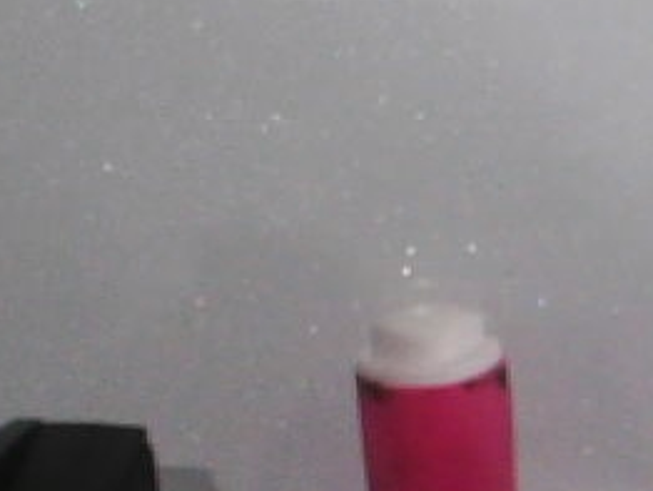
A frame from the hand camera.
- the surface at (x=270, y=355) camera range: 13.8 centimetres
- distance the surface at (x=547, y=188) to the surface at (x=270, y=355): 3.6 centimetres
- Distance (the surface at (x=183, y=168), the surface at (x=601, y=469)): 5.8 centimetres
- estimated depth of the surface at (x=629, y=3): 13.0 centimetres
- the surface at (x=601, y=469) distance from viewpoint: 13.7 centimetres
